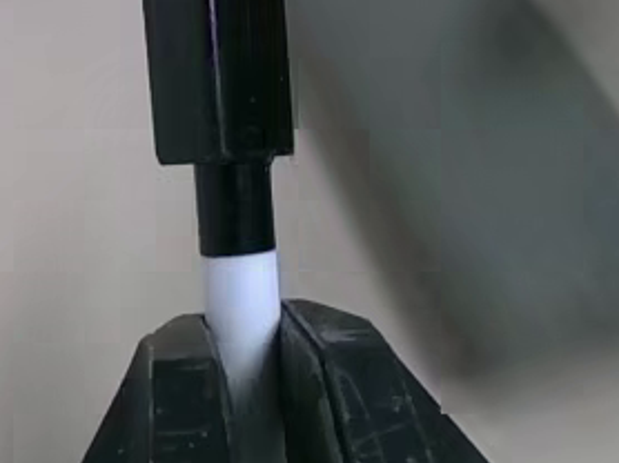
Is the white marker @ (214, 58) farther from the camera than the spot at pixel (408, 174), or is it the other way around? Answer in a sentence. -> I think the spot at pixel (408, 174).
Which object, the spot at pixel (179, 96) or the spot at pixel (517, 3), has more distance to the camera? Answer in a sentence. -> I think the spot at pixel (517, 3).
Check if the spot at pixel (257, 141) is closer to camera than the spot at pixel (535, 154). True or false? -> true
does the spot at pixel (199, 36) exceed 1.8 inches in distance from the camera
True or false? -> true
Quick check: how far is the spot at pixel (179, 96) from the spot at pixel (486, 375), in inches? Tell me briefly. -> Best guess: 4.9 inches.
Measure the straight-line distance from the white marker @ (214, 58) to the spot at pixel (408, 174). Answer in inches. Tell me briefly. -> Best guess: 5.3 inches.
